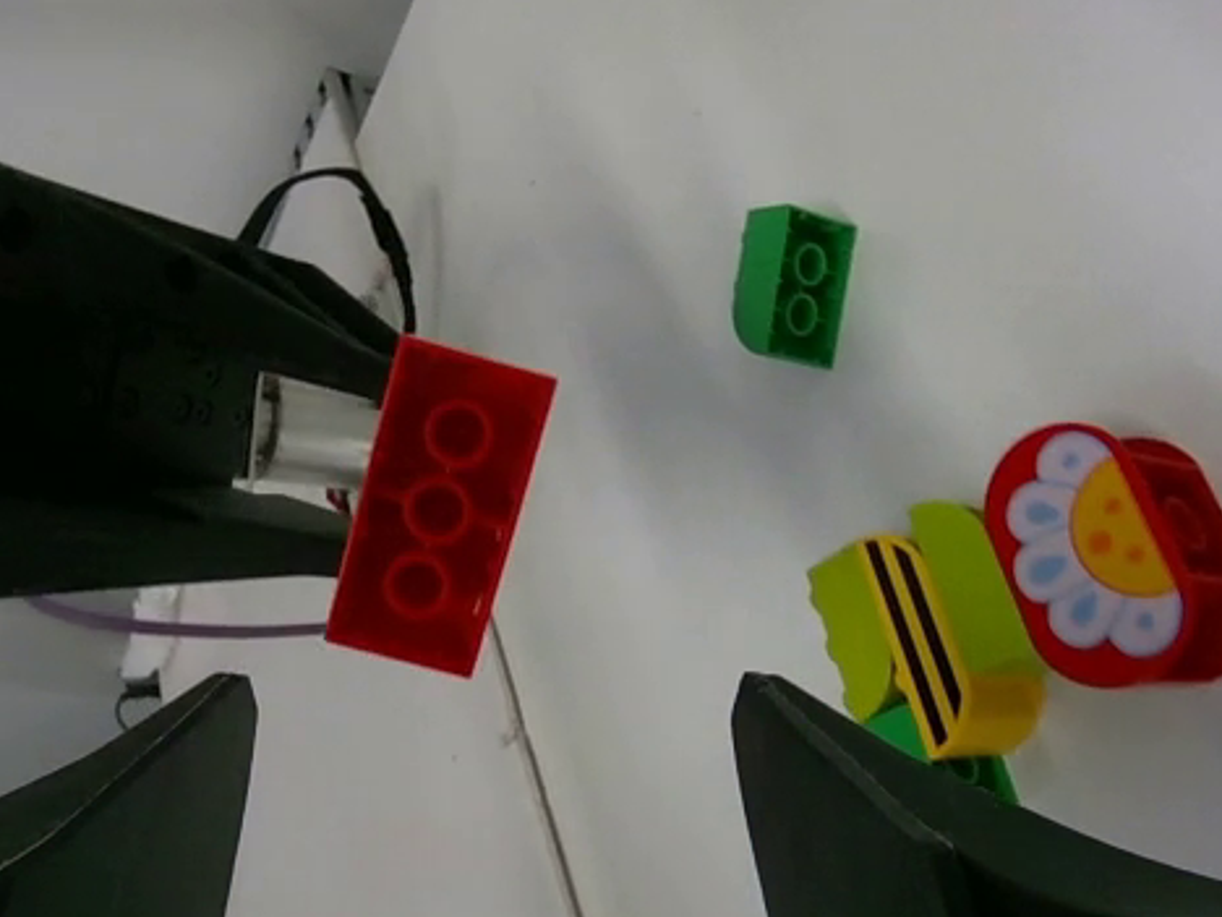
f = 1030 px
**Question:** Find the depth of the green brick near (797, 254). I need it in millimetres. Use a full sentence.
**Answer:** Along the camera's viewing axis, the green brick near (797, 254) is 326 mm out.

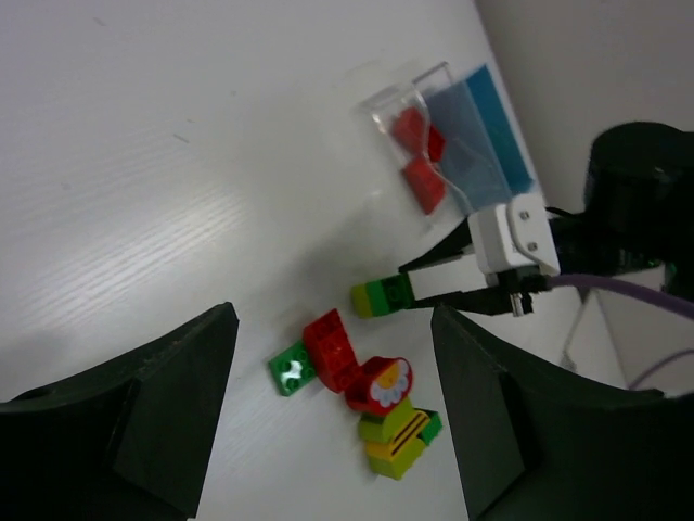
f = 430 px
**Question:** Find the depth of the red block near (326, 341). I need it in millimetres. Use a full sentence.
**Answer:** Along the camera's viewing axis, the red block near (326, 341) is 343 mm out.

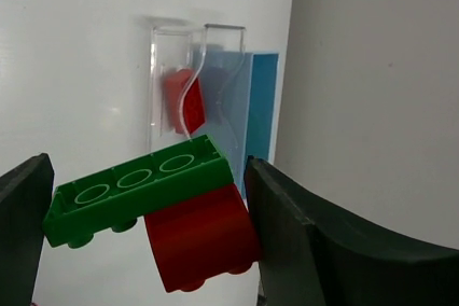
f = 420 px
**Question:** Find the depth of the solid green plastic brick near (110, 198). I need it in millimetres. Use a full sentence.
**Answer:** Along the camera's viewing axis, the solid green plastic brick near (110, 198) is 133 mm out.

